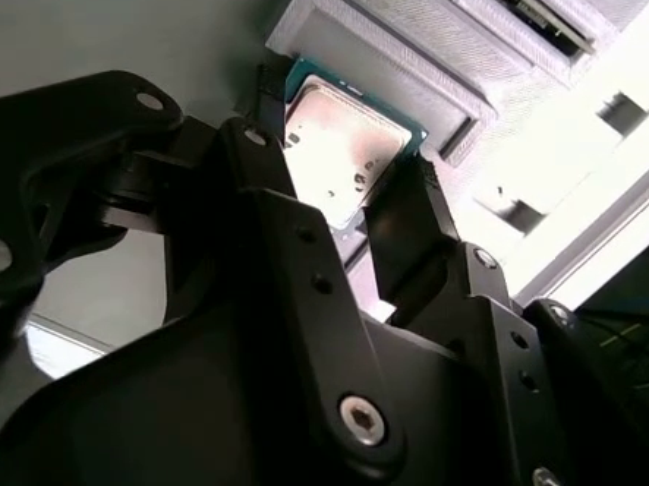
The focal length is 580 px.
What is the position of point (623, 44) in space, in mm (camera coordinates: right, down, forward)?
(79, -53, 158)

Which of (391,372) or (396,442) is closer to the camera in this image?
(396,442)

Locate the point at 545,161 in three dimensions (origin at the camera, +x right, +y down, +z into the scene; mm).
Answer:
(65, -24, 176)

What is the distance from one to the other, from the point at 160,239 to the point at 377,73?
8.0cm

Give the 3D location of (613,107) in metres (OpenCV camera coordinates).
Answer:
(0.081, -0.038, 0.168)

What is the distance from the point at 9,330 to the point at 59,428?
15 mm

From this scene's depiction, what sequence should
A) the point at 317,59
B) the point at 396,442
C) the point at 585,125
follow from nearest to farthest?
the point at 396,442, the point at 317,59, the point at 585,125

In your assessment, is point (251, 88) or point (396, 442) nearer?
point (396, 442)

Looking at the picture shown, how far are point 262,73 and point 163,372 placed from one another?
0.090m

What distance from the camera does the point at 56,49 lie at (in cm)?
14.2

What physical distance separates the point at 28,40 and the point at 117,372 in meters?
0.110

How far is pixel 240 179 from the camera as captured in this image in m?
0.100

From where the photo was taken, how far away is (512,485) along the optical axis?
0.074m

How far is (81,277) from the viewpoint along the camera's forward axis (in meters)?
0.179

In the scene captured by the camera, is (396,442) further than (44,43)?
No

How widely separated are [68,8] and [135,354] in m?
0.105

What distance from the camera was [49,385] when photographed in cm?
6.4

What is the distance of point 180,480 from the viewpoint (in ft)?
0.194

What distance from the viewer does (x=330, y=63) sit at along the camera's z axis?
0.141 metres

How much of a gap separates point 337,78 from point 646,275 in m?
1.286

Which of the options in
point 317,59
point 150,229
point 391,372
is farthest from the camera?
point 317,59

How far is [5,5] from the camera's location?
13.6cm

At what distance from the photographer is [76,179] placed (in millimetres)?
95
